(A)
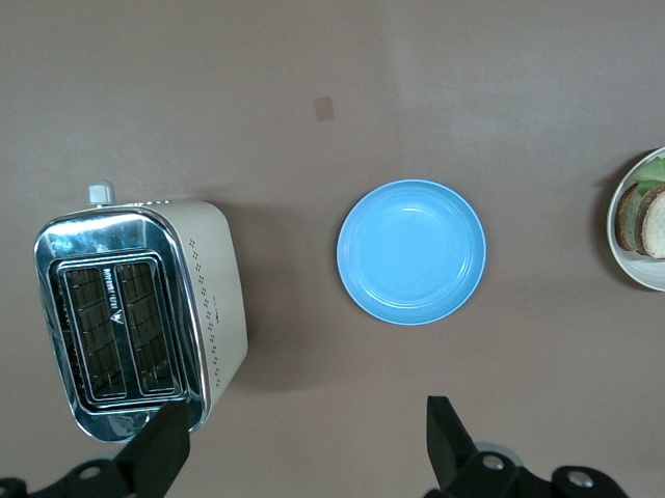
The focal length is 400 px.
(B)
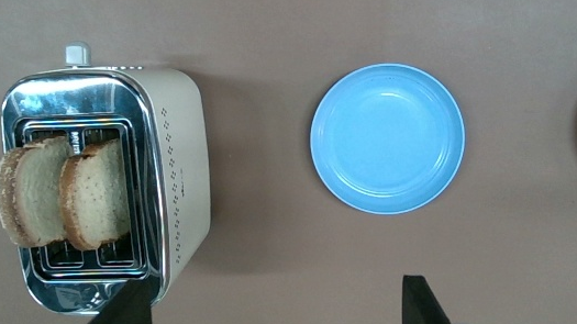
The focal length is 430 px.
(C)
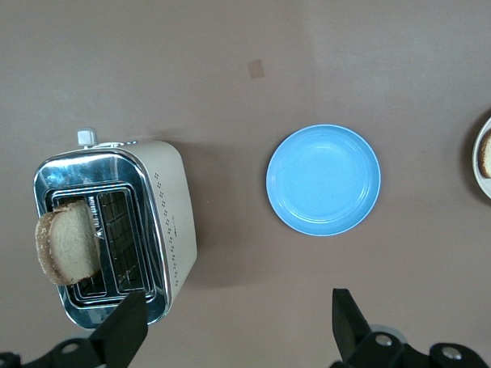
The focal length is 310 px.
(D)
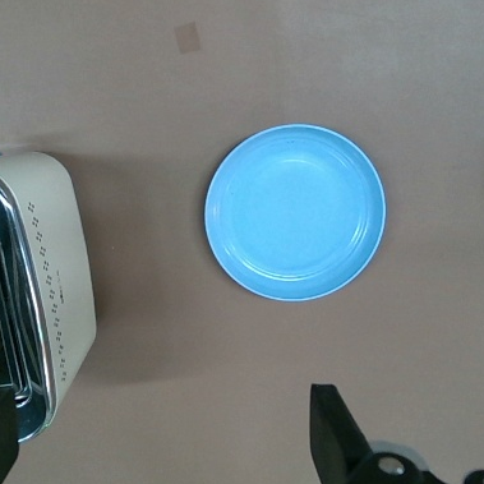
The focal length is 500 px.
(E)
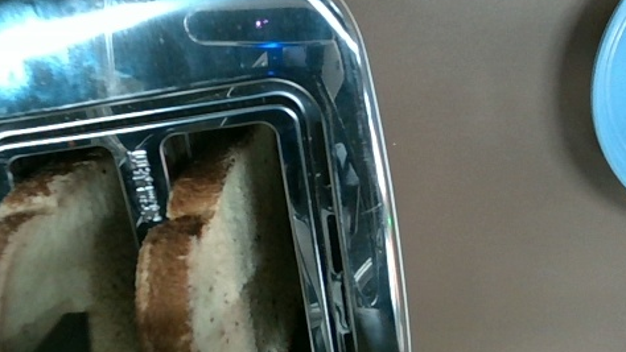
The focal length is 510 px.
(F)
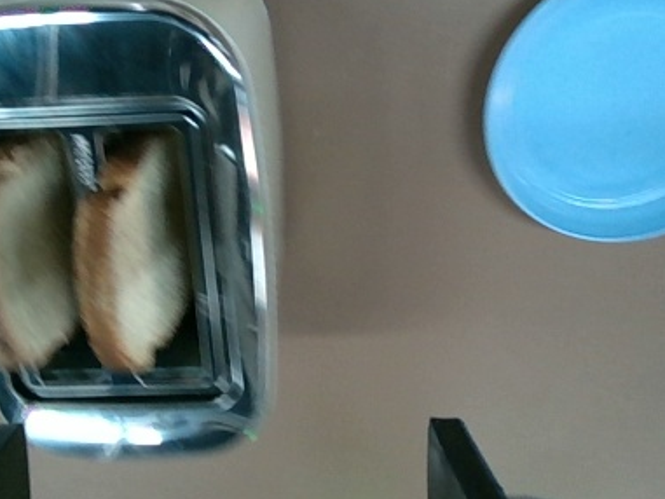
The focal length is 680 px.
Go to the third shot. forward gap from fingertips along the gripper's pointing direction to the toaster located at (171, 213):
28.4 centimeters.
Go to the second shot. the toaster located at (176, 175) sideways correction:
Left by 12.7 centimeters.
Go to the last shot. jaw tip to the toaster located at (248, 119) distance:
15.7 centimeters.
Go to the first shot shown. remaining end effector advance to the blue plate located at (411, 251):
39.4 centimeters.
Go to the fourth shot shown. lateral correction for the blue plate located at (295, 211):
Right.
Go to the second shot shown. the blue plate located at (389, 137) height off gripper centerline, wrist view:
Up by 0.9 centimeters.
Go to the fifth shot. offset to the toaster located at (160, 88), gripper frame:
Left by 1.8 centimeters, up by 7.6 centimeters, back by 0.6 centimeters.
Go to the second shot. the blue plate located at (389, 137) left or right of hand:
Right.
